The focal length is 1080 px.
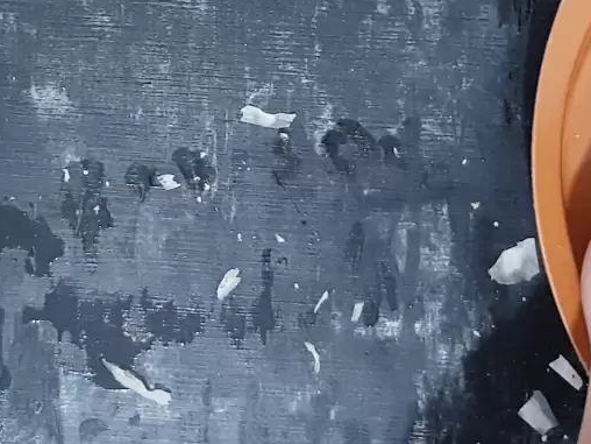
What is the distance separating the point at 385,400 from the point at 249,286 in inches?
4.4

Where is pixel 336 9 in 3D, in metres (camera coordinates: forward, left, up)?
(0.70, -0.03, 0.14)

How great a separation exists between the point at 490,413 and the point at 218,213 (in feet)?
0.71

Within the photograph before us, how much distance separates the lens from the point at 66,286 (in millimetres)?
682

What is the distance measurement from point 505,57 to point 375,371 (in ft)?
0.71

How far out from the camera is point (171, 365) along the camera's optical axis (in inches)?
27.2

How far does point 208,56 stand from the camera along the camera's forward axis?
69cm

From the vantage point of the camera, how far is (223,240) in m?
0.69

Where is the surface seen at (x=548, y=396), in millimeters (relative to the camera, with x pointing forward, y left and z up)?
(721, -160, -110)

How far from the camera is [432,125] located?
70 cm

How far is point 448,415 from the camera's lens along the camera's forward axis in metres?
0.71

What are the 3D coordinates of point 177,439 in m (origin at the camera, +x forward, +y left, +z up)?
(0.69, 0.08, -0.14)

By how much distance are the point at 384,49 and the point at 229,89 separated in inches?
4.1

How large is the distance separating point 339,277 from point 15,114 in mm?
231

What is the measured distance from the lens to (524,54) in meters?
0.71

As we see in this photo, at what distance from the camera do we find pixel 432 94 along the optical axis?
27.7 inches

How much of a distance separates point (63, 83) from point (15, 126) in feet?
0.13

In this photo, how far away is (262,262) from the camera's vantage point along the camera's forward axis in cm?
70
